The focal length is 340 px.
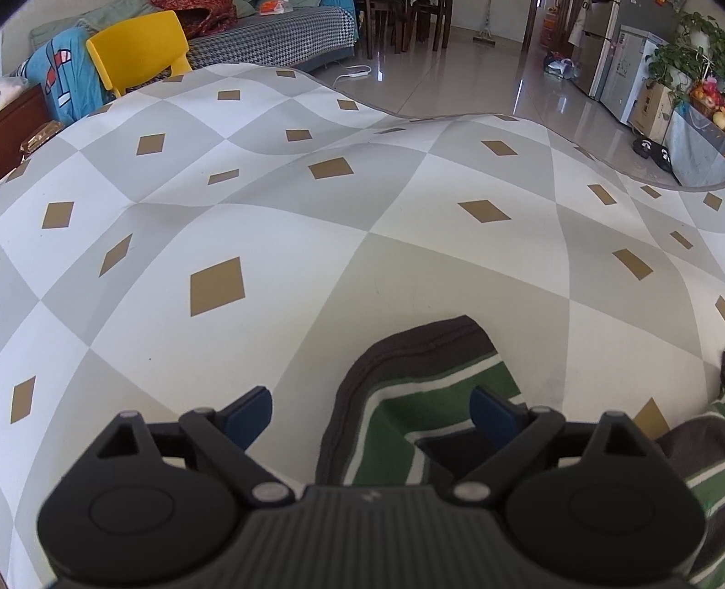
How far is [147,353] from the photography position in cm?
20.4

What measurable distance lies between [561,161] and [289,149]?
438 mm

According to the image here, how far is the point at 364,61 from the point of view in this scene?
5.712 ft

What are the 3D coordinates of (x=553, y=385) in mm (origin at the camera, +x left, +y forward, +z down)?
(-126, 193, 59)

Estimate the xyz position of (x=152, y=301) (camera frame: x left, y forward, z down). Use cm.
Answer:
(16.6, 23.3, 0.4)

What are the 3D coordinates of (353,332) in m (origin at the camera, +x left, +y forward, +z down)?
(0.006, 0.218, 0.024)

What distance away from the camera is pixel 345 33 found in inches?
59.99

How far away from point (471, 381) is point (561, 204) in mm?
306

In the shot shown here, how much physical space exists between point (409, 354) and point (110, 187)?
47.3cm

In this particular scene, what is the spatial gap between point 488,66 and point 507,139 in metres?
2.393

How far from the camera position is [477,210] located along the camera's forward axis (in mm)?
319

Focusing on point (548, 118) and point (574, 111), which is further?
point (574, 111)

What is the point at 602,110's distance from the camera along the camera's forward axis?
1757 mm

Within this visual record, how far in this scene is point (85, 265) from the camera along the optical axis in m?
0.301

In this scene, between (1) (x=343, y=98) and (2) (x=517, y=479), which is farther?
(1) (x=343, y=98)

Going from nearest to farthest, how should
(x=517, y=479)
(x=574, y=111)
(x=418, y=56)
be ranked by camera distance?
(x=517, y=479), (x=574, y=111), (x=418, y=56)

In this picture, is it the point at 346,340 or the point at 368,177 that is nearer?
the point at 346,340

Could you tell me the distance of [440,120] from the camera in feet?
1.740

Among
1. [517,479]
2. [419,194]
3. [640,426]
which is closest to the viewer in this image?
[517,479]

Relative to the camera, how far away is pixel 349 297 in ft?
0.770

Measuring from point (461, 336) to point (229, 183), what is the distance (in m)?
0.350

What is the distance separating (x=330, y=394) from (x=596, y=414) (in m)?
0.177

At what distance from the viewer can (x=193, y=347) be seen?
207 millimetres
